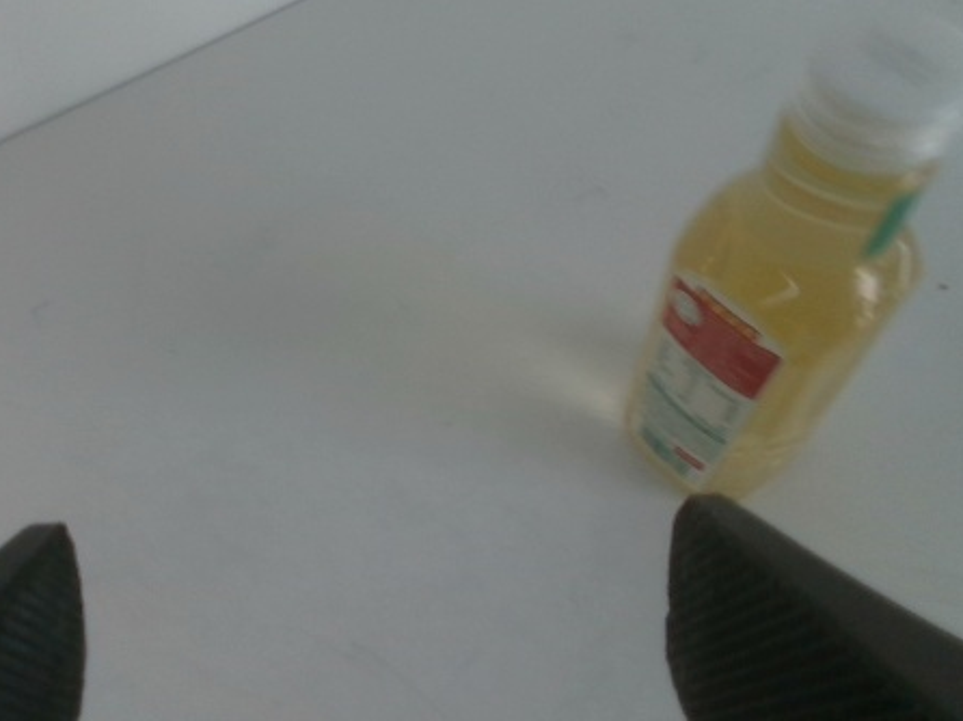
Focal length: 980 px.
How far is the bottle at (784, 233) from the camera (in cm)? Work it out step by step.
Real size ≈ 5.8 cm
Edge pixels: (723, 190), (895, 312)
Apparent size = √((895 - 723)² + (312 - 190)²) = 211 px
Depth = focal length · real size / apparent size = 980 · 5.8 / 211 = 26.9 cm
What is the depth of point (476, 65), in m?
0.539
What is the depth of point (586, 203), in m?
0.477
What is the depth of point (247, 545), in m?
0.399
